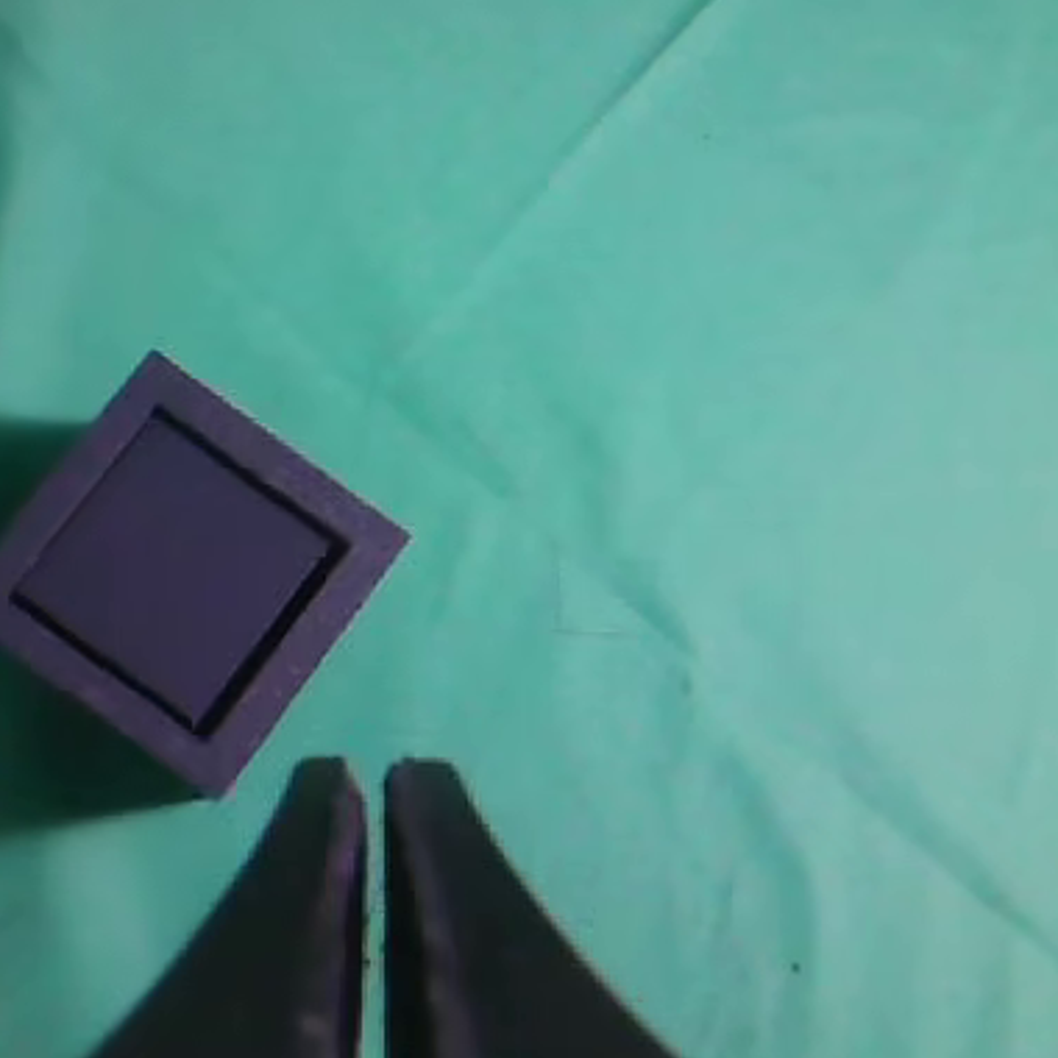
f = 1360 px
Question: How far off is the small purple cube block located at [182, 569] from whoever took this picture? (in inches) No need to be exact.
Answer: Roughly 13 in.

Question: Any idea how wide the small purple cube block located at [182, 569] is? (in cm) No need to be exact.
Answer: Roughly 8 cm.

